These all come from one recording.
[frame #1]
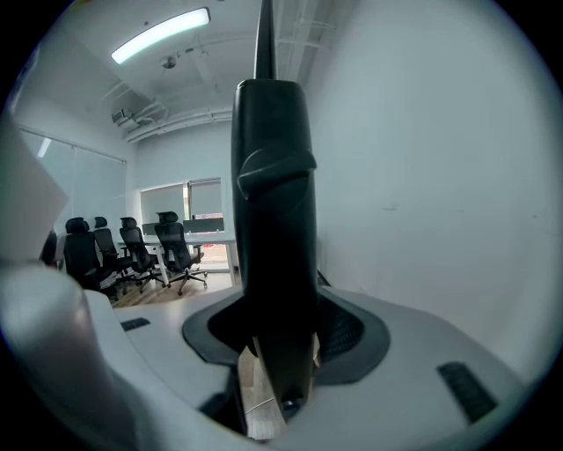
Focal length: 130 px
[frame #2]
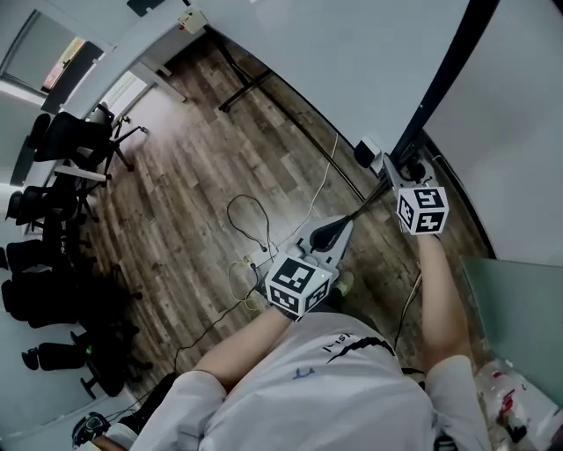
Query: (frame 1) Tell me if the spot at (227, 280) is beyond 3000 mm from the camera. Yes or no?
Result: no
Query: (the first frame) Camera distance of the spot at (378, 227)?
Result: About 786 mm.
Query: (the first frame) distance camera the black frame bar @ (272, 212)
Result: It's roughly 68 mm from the lens.
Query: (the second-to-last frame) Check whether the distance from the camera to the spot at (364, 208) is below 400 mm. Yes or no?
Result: no
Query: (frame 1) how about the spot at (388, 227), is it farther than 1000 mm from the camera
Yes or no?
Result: no
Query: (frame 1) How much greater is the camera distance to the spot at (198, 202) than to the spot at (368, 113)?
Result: Something like 1637 mm.
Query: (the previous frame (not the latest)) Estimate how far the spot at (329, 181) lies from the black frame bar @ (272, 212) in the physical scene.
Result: Best guess: 1551 mm.
